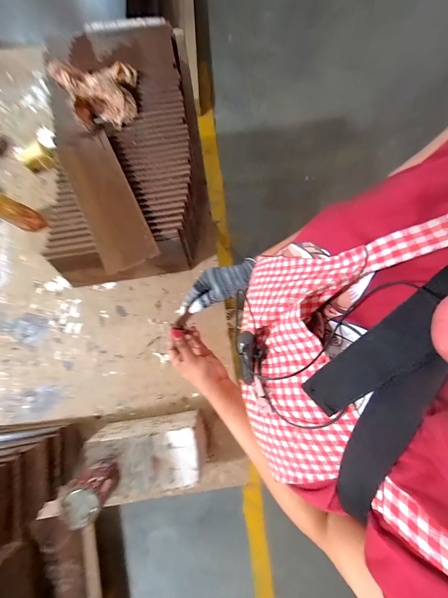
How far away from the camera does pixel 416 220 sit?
0.165m

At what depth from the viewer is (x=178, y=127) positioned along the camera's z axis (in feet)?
1.701

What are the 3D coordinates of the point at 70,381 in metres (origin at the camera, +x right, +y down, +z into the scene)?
(-0.383, 0.204, 0.567)

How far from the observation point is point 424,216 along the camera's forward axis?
0.161 m

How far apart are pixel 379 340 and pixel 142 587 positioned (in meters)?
2.053

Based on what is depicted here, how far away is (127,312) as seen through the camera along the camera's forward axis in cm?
58.0

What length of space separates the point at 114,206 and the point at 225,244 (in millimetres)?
1067

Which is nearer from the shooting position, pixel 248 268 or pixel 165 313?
pixel 248 268

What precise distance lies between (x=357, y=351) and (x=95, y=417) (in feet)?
2.033

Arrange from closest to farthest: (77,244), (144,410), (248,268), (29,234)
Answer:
(248,268) → (77,244) → (144,410) → (29,234)

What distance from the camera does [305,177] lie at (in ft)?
5.549

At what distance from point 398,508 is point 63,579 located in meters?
1.994

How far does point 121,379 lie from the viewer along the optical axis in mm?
563

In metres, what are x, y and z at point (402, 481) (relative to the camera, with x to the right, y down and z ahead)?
(0.108, 0.110, 0.138)

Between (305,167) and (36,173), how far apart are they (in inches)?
64.17

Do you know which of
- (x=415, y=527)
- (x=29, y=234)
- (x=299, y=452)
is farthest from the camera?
(x=29, y=234)

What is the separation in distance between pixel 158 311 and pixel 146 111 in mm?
466

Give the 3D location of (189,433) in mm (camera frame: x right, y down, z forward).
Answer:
(-69, 265, 450)

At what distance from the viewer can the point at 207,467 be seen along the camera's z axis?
0.527m

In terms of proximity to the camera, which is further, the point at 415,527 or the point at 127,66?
the point at 127,66

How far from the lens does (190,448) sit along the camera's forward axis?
0.447 meters

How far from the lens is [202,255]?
609mm
